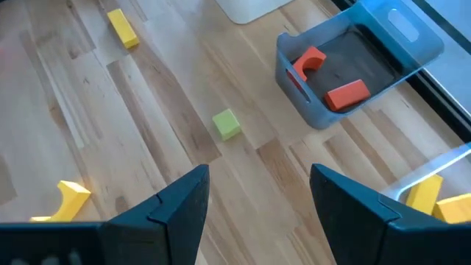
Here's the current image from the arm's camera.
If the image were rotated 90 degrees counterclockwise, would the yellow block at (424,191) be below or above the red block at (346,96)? Above.
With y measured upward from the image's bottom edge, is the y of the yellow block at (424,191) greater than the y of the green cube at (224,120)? No.
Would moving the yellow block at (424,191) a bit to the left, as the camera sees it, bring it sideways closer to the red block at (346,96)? Yes.
